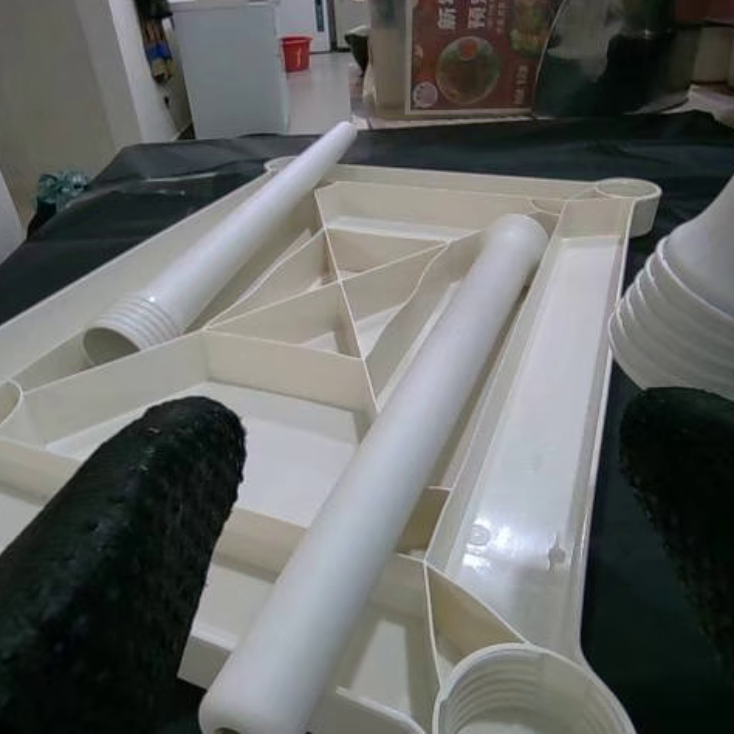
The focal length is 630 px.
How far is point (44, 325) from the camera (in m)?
0.380
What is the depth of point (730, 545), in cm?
7.4
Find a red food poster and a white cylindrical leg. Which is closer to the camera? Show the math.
Red food poster: pixel (476, 41), depth ≈ 90.1 cm
White cylindrical leg: pixel (149, 316), depth ≈ 36.6 cm
Comparison: 36.6 < 90.1
Answer: white cylindrical leg
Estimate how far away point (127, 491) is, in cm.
7.0
